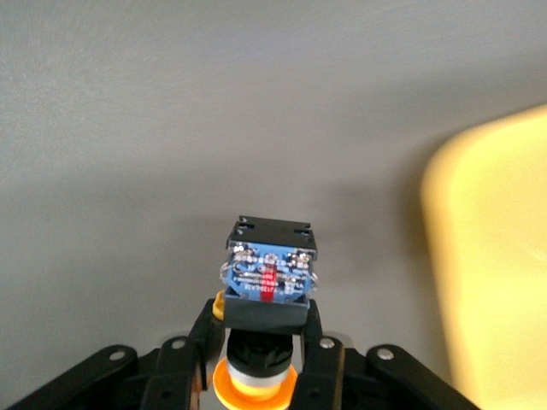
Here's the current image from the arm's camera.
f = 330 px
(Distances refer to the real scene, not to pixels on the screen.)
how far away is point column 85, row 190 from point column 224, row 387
~16.0cm
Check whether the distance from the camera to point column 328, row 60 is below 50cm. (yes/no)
yes
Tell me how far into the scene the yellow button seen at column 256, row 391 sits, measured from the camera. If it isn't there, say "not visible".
~14.6cm
